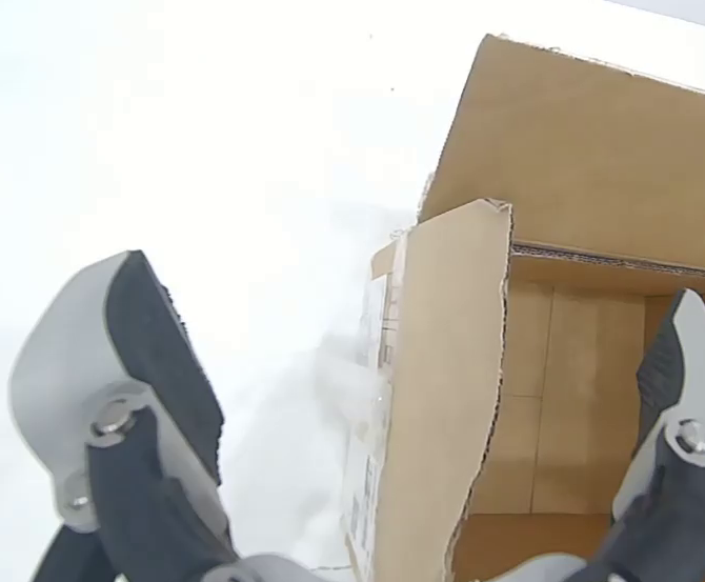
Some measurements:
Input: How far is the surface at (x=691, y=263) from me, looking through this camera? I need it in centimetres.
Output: 32.4
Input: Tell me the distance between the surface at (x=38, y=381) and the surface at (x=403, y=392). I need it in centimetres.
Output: 21.2
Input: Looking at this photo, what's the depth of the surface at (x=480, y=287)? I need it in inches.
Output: 7.9
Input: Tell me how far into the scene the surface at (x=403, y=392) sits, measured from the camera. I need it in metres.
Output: 0.285
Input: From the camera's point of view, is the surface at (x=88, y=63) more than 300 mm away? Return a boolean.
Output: true
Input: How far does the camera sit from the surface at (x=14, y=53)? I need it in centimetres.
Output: 42.5
